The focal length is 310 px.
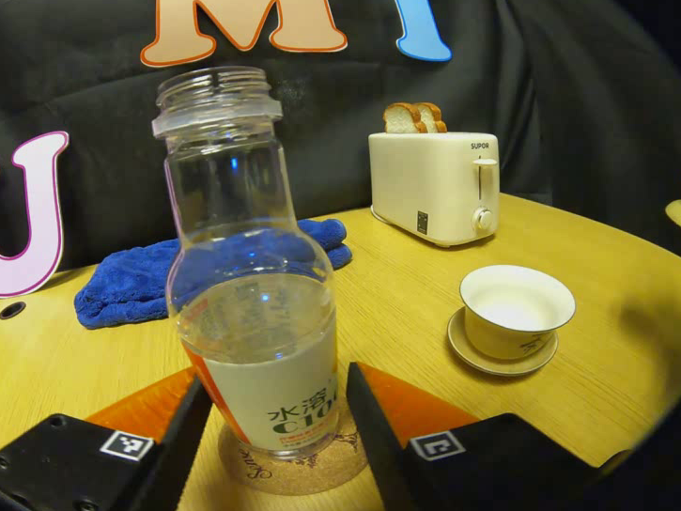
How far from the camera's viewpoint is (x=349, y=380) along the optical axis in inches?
5.43

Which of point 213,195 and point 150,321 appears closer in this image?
point 213,195

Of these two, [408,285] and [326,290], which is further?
[408,285]

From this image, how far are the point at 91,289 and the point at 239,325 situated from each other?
0.952 feet

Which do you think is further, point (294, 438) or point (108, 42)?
point (108, 42)

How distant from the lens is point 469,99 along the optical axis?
1.769 ft

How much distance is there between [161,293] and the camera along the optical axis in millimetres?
270

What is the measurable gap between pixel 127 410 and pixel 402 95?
645 millimetres

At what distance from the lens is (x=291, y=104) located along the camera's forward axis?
42.9 cm

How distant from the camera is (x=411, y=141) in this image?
1.180 ft

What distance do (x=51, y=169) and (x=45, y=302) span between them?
233 millimetres

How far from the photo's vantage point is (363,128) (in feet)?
1.692

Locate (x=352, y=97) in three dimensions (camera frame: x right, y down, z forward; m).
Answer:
(0.035, -0.321, 0.475)

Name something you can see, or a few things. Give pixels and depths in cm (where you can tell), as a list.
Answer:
- clear water bottle [245, 274]
- white teacup [517, 307]: 20.3 cm
- cork coaster [297, 473]

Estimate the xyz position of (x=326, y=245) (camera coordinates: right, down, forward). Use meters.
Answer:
(-0.015, -0.012, 0.332)

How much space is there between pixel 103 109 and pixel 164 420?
47.0cm

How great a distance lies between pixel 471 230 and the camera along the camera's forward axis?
1.206 ft

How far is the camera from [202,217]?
0.264 feet
